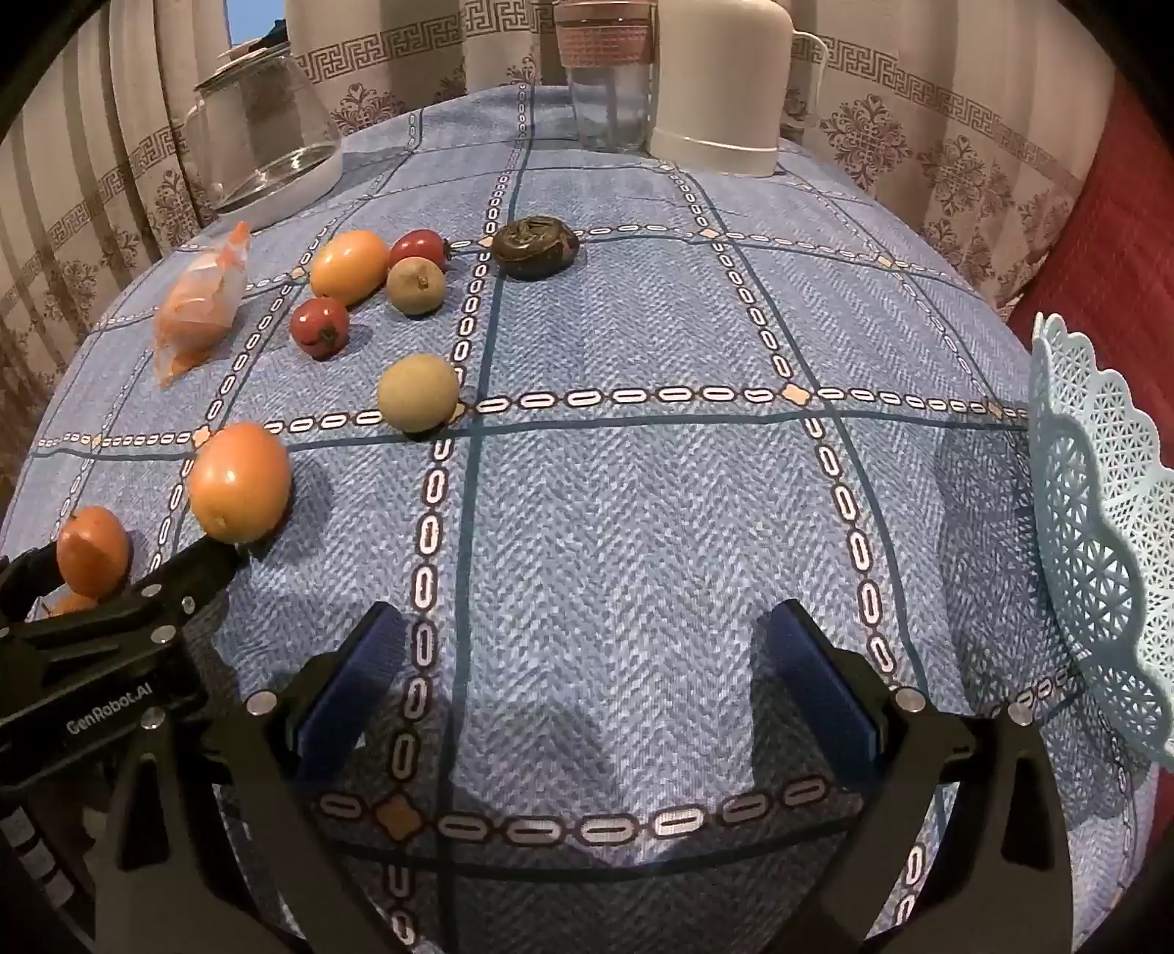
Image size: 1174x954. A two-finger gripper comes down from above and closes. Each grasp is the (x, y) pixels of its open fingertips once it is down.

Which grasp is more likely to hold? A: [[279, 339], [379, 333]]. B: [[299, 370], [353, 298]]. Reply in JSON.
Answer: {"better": "A", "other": "blocked"}

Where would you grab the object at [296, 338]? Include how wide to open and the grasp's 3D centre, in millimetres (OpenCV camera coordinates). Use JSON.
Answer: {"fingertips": [[288, 347], [362, 327]], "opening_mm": 41, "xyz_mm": [-117, -65, 174]}

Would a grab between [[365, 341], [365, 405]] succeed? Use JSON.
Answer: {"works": false, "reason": "misses"}

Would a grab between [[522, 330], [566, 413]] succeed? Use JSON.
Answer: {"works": false, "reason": "misses"}

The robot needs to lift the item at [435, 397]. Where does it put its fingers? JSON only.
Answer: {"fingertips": [[365, 459], [482, 360]]}

